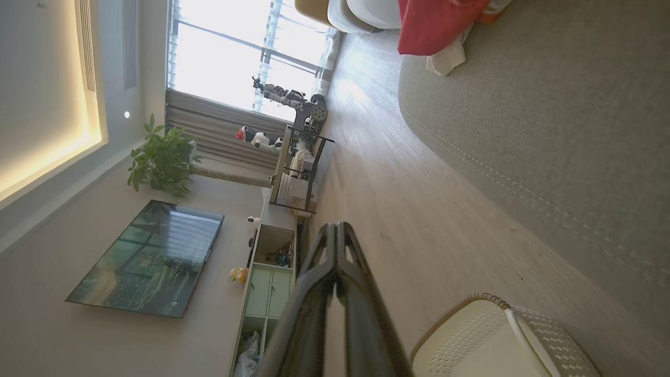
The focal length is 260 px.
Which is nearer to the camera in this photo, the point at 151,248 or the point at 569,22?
the point at 569,22

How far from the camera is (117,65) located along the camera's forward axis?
3.00m

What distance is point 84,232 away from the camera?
2.16 metres

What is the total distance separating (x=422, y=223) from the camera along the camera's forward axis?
83.4 centimetres

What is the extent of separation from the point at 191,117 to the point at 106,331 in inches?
108.59

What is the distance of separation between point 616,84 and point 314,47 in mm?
3726

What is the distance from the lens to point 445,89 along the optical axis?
0.34 m

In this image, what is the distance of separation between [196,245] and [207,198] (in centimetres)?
77.8

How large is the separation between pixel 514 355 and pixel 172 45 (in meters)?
4.37

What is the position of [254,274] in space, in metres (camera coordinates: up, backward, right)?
(-0.635, -1.908, -0.585)

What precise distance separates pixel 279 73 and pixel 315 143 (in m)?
1.09

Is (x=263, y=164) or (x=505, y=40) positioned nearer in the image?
(x=505, y=40)

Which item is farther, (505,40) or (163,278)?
(163,278)

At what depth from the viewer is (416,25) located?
289mm

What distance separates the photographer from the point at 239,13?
321.8 centimetres

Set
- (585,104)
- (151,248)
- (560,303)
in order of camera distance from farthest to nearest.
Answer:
(151,248) > (560,303) > (585,104)

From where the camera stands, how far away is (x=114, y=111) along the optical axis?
3089mm

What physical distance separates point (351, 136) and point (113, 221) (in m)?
2.30

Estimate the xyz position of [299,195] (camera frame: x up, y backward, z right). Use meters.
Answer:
(-0.065, -2.475, -0.329)

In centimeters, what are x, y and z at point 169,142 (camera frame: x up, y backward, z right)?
(52.7, -296.9, -189.3)

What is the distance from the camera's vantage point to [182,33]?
130.01 inches

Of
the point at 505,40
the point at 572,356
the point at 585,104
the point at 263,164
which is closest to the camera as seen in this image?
the point at 585,104

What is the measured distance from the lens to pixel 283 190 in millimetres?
2491
